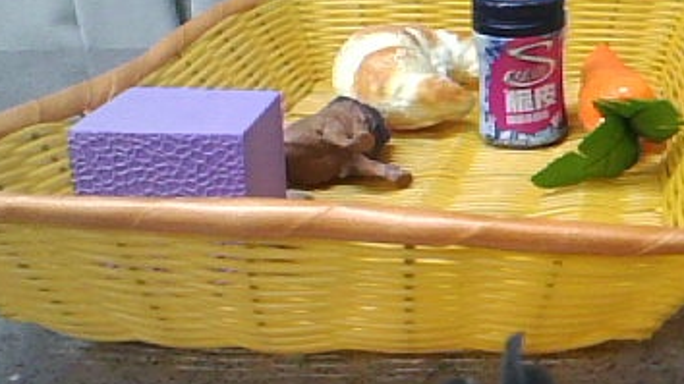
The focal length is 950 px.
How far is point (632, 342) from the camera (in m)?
0.33
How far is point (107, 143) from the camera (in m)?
0.33
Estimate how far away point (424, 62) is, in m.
0.52
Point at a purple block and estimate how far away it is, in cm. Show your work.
Pixel: (178, 139)
Opposite edges: (68, 142), (283, 142)
Size in the image = 283 − 68 = 215 px
Physical size ≈ 7.6 cm
Depth = focal length × physical size / size in the image = 950 × 7.6 / 215 = 33.6 cm
